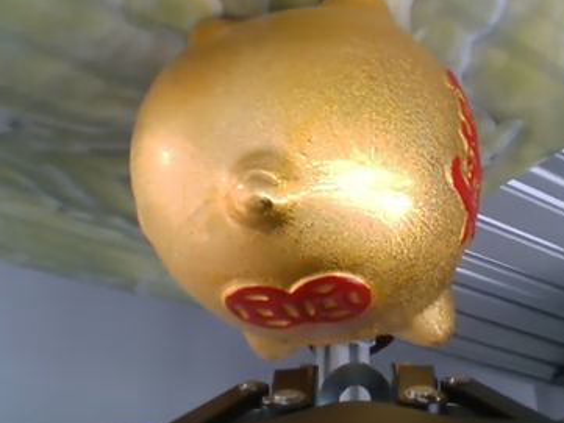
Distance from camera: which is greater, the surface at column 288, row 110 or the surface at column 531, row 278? The surface at column 531, row 278.
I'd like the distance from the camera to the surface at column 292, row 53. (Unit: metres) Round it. 0.22 m.
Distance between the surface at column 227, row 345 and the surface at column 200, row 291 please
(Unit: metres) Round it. 0.48 m.
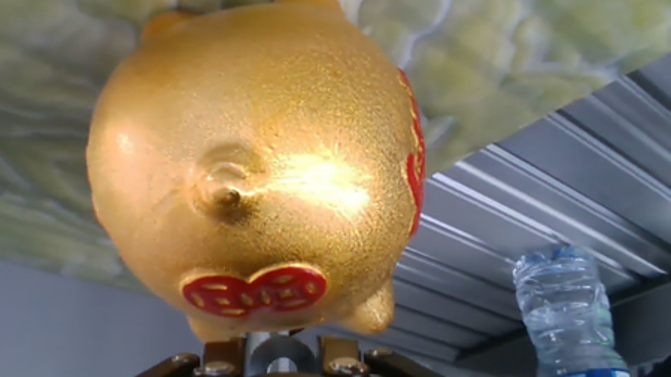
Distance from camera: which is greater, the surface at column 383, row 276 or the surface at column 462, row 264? The surface at column 462, row 264.
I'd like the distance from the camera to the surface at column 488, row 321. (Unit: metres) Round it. 0.63 m.
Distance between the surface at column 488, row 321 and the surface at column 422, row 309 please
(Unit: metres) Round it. 0.07 m.
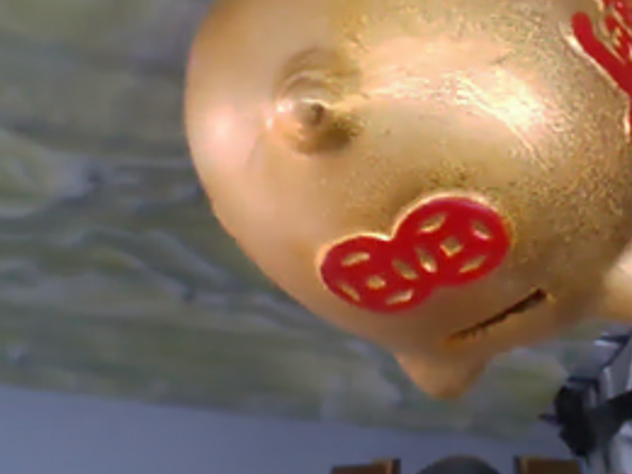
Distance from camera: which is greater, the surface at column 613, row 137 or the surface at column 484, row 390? The surface at column 484, row 390.
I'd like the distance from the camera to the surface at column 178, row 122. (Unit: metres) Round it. 0.41 m.
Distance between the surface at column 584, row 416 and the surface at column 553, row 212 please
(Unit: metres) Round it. 0.30 m.
